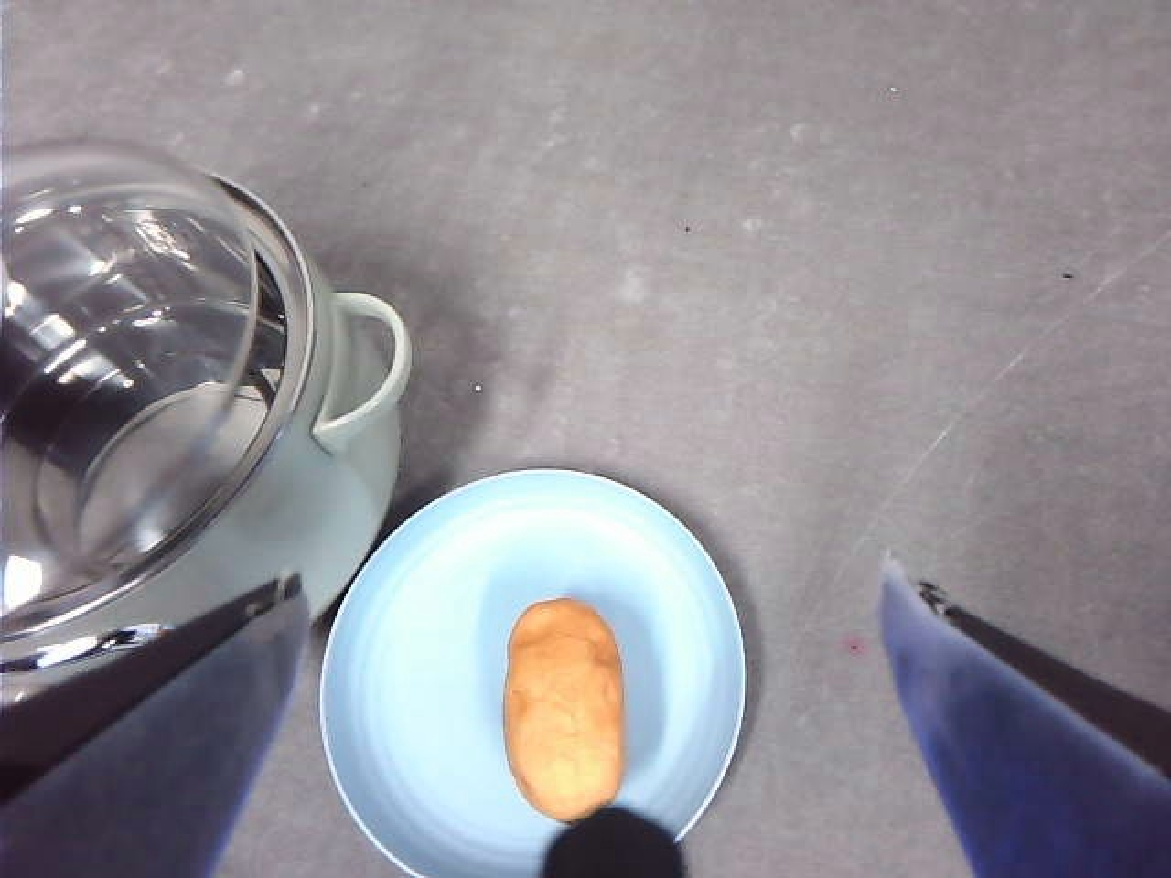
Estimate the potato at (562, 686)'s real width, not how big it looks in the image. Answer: About 5.1 cm.
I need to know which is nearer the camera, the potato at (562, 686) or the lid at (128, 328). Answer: The closer one is the potato.
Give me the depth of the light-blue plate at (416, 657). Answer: Looks like 41.4 cm.
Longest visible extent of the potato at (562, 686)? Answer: I'd guess 9.1 cm.
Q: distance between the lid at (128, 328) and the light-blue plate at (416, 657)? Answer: I'd say 23.9 cm.
